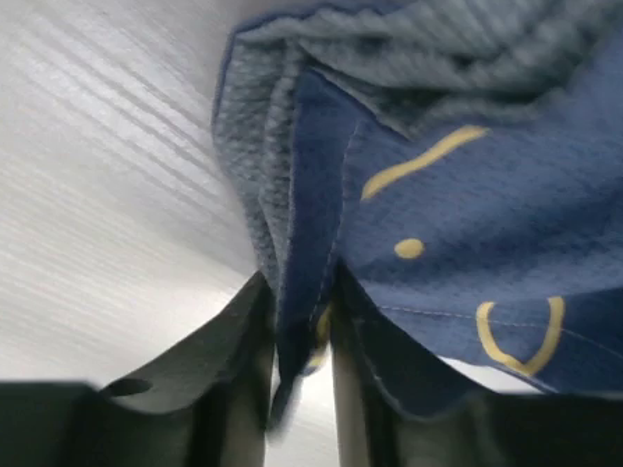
Out of the surface at 39,229 and the surface at 220,349, which is closer in?
=> the surface at 220,349
How far does the surface at 239,23 lie from the point of view of this shot?
=> 9.1cm
Estimate depth: the surface at 535,117.
=> 10.0cm
